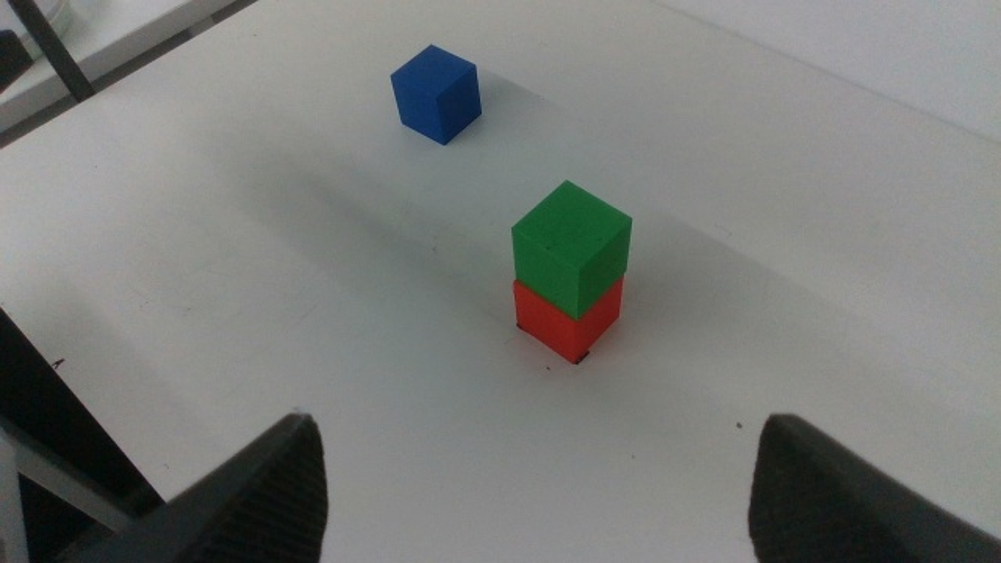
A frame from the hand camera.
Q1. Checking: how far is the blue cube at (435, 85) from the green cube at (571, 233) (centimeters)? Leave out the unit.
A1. 22.3

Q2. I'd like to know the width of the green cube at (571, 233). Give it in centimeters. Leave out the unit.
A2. 7.0

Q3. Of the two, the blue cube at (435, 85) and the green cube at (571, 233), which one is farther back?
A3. blue cube

